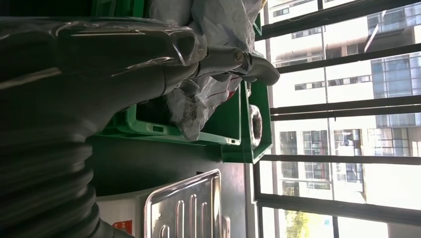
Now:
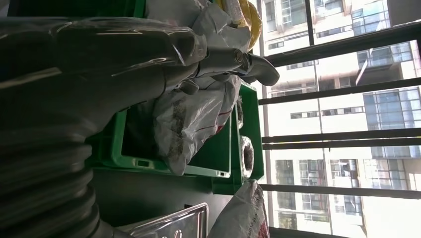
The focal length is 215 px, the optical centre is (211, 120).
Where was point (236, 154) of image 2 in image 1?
[246, 123]
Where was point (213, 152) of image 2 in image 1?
[224, 119]
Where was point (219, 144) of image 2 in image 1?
[230, 111]
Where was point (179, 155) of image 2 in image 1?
[194, 120]
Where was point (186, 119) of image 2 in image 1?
[199, 83]
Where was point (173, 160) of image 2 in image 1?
[187, 126]
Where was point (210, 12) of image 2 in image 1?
out of view
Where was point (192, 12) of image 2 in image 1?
out of view
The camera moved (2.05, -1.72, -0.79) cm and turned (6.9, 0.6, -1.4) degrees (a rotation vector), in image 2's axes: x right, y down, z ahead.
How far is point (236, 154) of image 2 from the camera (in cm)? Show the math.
In image 1: (246, 123)
Lens distortion: small
With the camera's turn undone = (246, 123) rotated by (-6.9, -0.6, 1.4) degrees = (244, 150)
Shift in x = 244 − 236 = 8 px, too small to triangulate
Estimated depth ≈ 70.2 cm
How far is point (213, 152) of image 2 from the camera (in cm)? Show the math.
In image 1: (224, 119)
Lens distortion: small
With the camera's turn undone = (224, 119) rotated by (-6.9, -0.6, 1.4) degrees = (222, 145)
Shift in x = 222 − 213 = 9 px, too small to triangulate
Estimated depth ≈ 63.5 cm
